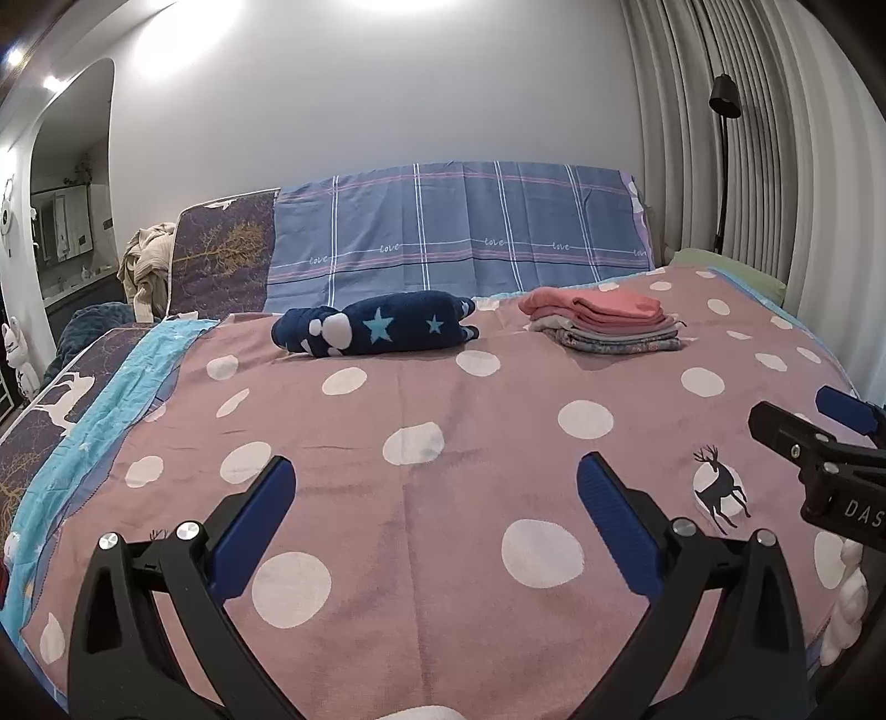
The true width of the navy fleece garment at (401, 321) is 3.4 inches.
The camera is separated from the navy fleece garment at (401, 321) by 19.5 inches.
